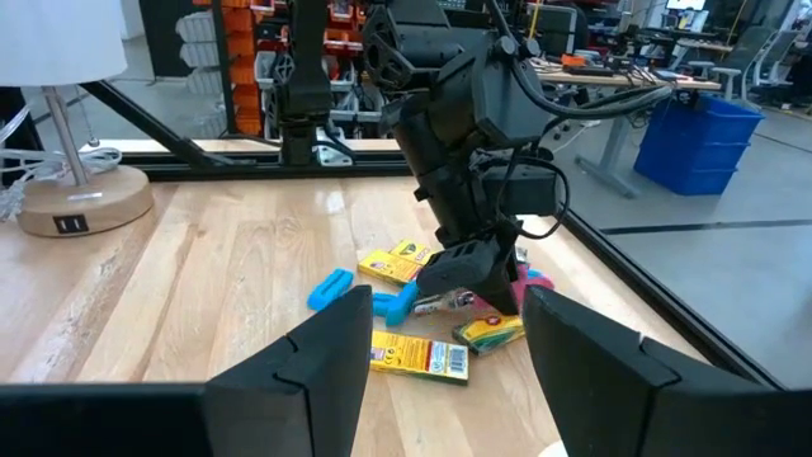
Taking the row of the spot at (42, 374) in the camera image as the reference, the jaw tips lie above it.
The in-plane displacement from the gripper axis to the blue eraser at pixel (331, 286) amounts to 87 mm to the left and 140 mm down.
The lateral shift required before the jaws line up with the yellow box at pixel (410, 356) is 9 mm to the left.
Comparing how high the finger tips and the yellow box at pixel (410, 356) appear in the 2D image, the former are higher.
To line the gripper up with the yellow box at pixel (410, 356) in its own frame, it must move 163 mm down.
